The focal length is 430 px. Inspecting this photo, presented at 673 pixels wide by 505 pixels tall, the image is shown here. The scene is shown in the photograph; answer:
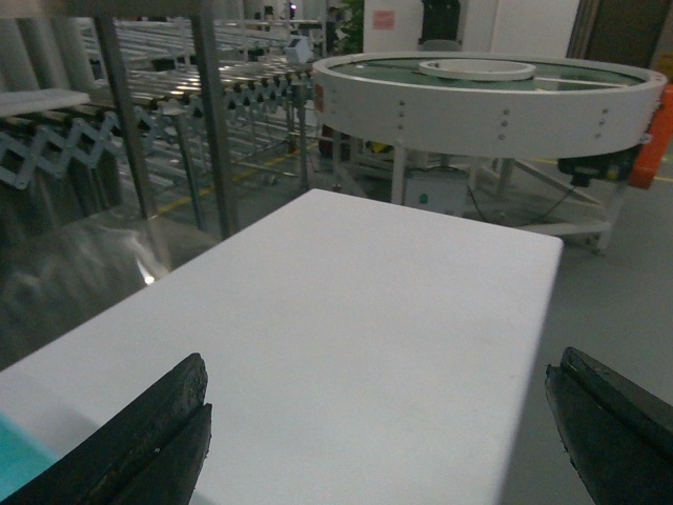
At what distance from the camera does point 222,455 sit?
35.6 centimetres

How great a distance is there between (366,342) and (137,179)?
1153mm

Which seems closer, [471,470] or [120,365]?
[471,470]

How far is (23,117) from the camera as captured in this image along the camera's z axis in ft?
4.53

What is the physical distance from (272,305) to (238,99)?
1766 millimetres

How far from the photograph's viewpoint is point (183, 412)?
0.284ft

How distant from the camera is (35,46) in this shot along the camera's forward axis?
1.80 meters

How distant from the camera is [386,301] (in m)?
0.56

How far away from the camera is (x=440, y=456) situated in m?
0.36

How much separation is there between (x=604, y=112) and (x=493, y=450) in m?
1.65

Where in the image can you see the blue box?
(16, 463)

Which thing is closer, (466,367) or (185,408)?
(185,408)

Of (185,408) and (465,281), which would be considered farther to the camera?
(465,281)

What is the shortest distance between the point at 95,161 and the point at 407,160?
117.9cm

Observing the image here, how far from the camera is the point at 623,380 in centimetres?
8.6

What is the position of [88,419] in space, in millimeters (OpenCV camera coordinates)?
(-237, 144, 387)

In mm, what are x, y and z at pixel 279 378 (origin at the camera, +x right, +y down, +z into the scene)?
(-69, 118, 436)

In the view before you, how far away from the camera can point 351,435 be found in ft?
1.23
